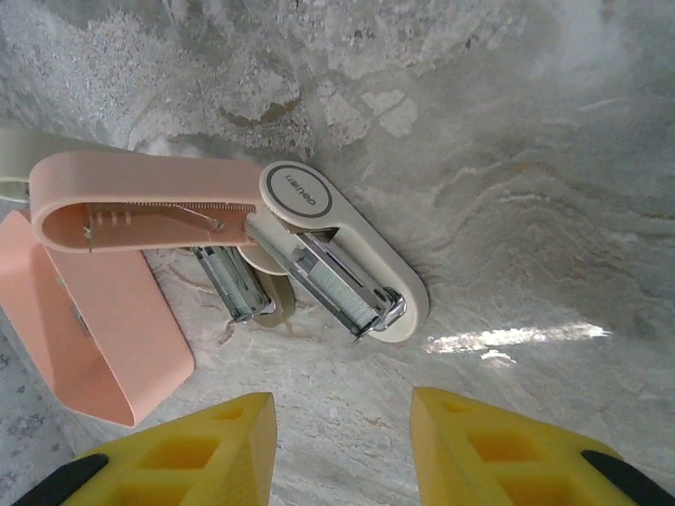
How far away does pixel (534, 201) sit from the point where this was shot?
10 centimetres
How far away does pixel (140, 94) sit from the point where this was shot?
18 centimetres
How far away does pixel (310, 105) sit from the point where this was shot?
13 centimetres
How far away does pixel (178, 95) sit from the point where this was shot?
16 centimetres
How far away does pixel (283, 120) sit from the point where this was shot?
14 centimetres
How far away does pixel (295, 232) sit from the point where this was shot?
12 centimetres
